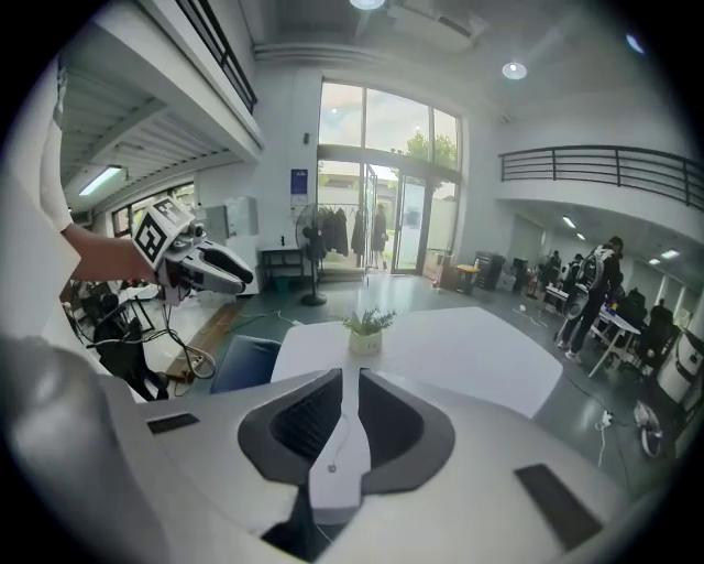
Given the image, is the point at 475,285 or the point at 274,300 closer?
the point at 274,300

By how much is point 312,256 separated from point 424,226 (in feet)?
9.628

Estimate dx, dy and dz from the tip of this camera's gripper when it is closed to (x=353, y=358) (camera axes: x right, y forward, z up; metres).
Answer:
(0.016, 0.451, -0.203)

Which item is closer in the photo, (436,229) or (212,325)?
(212,325)

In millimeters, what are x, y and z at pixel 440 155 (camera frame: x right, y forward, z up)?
(2309, 3305, 3373)

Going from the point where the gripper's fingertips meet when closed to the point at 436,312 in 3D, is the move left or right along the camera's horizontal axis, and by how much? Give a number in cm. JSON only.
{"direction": "right", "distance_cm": 49.0}

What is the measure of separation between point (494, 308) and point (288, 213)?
14.534 ft

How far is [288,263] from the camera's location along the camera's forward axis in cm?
303.8

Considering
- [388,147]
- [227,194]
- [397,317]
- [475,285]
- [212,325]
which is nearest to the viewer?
[397,317]

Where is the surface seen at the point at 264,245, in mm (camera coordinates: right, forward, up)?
(-1641, 2873, 782)

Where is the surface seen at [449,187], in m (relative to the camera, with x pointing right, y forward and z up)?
(2.648, 3.687, 2.659)

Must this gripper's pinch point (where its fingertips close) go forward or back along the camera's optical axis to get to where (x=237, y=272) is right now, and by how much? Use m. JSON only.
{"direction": "forward", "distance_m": 0.158}

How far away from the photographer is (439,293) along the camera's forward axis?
3272mm

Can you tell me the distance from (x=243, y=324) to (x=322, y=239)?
1.795 m

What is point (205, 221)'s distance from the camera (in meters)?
2.185

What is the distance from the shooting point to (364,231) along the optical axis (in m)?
3.370

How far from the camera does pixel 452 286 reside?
353.4 cm

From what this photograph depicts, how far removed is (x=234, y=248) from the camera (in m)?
2.416

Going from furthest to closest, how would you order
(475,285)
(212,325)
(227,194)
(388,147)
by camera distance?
1. (475,285)
2. (388,147)
3. (227,194)
4. (212,325)

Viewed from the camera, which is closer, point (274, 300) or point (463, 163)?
point (274, 300)

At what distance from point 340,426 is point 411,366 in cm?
31.1

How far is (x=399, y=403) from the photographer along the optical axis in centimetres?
7.1

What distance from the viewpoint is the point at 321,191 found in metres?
3.032

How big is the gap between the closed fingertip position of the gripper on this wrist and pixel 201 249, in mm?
294

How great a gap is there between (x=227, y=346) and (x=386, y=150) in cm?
455.9

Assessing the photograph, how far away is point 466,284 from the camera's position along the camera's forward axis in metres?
3.208

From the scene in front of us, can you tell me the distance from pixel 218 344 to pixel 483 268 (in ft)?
18.079
